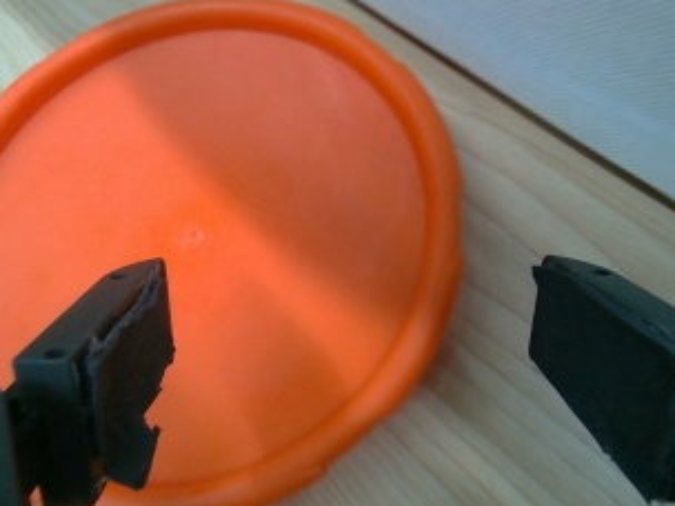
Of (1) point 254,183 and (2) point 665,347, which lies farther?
(1) point 254,183

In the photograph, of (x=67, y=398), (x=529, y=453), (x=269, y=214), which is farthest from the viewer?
(x=269, y=214)

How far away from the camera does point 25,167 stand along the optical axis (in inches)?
5.91

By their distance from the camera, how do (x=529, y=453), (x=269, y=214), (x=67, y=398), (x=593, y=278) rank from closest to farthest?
(x=67, y=398), (x=593, y=278), (x=529, y=453), (x=269, y=214)

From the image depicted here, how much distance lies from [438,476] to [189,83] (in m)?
0.13

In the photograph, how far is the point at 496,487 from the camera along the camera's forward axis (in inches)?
4.61

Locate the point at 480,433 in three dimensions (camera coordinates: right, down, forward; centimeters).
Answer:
(3.5, 4.5, 12.1)

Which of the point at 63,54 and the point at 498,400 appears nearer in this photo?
the point at 498,400

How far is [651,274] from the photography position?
0.13m

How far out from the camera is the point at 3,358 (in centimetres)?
13.2

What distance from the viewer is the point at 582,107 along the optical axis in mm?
129

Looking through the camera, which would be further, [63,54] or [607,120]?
[63,54]

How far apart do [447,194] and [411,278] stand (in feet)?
0.08

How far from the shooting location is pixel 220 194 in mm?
145

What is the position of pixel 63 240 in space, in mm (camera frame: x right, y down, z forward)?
(-84, -4, 143)

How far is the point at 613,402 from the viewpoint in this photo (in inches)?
2.96

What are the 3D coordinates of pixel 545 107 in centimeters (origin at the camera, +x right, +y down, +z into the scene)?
(5.8, -4.1, 13.9)

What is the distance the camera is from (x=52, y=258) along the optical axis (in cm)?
14.2

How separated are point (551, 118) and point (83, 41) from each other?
0.477ft

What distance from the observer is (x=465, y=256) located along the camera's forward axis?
0.451 feet

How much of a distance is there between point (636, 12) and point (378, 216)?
2.80 inches

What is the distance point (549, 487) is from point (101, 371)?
105mm

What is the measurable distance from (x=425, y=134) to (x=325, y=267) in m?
0.04
